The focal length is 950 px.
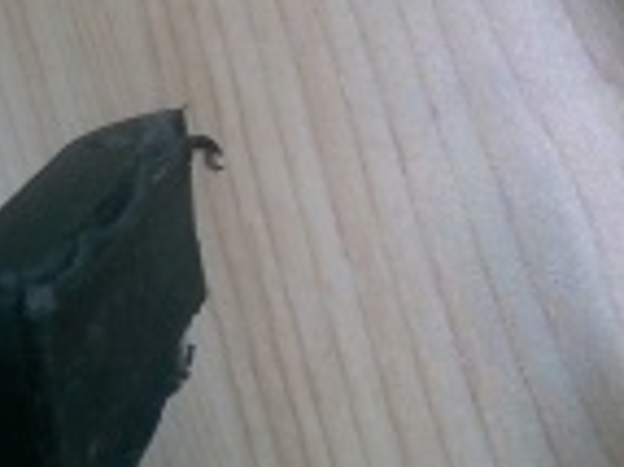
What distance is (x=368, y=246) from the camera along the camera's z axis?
171 millimetres

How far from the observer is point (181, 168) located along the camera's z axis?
0.096m

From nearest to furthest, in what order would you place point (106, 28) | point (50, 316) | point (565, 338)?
1. point (50, 316)
2. point (565, 338)
3. point (106, 28)

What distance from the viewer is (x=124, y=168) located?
88 mm

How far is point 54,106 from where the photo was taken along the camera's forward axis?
0.616 feet

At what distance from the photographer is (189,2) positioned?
0.190 metres

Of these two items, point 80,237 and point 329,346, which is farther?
point 329,346

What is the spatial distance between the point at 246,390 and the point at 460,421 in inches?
1.42

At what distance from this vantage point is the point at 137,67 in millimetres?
187

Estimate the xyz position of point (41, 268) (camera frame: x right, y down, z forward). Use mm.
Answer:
(-19, 2, 73)

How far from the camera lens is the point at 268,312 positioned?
17.0cm

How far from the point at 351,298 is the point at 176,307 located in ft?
0.240

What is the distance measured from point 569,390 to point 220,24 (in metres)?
0.096

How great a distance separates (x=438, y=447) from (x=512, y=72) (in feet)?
0.229

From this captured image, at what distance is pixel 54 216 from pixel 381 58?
11.0 cm

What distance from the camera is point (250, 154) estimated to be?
7.04 inches

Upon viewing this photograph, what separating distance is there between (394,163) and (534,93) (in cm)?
3.0

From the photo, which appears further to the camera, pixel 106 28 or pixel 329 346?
pixel 106 28

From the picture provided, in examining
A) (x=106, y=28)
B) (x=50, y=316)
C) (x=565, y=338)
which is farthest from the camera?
(x=106, y=28)

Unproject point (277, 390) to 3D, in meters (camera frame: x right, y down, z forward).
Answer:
(-0.005, 0.026, 0.166)

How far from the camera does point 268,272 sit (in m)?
0.172

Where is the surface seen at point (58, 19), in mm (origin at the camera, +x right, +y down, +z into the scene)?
(-49, -43, 193)
